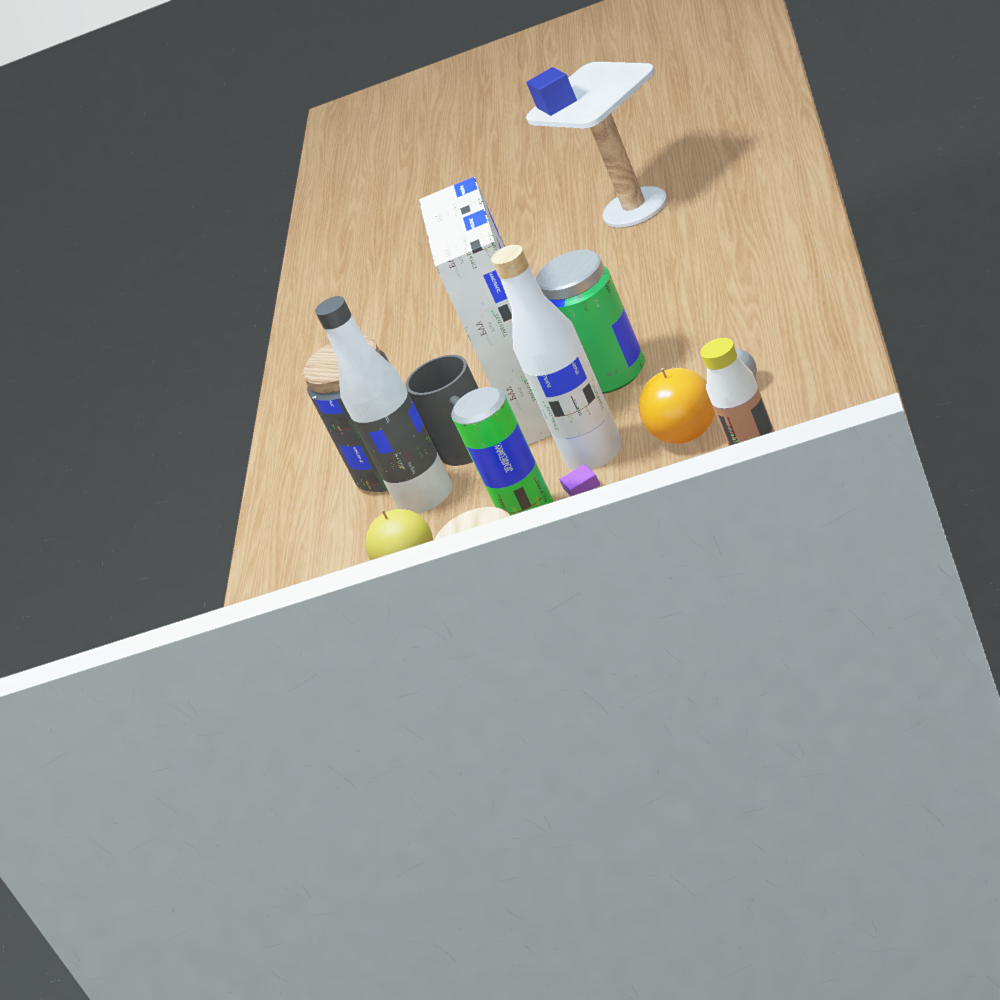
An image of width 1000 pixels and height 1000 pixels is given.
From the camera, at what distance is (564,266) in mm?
2082

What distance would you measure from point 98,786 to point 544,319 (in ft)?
2.240

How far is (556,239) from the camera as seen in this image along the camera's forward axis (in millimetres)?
2427

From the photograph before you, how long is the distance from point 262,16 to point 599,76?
381.0cm

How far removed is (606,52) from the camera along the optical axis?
279.2cm

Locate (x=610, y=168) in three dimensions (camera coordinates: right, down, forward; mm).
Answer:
(123, -370, 2369)

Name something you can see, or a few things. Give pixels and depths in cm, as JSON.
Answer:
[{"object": "can", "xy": [500, 451], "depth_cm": 193.6}]

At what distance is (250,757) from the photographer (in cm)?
144.9

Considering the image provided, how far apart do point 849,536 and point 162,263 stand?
3713mm

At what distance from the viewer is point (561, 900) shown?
1528 mm

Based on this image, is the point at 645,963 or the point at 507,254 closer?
the point at 645,963

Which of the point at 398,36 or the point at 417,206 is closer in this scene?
the point at 417,206

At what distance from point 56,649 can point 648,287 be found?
1.804m

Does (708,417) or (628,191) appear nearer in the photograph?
(708,417)

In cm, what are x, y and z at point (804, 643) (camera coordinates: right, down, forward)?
(20.0, 9.4, 139.2)

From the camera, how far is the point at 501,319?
2025 mm

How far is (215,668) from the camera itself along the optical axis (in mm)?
1404

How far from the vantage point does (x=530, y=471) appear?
196.2 cm
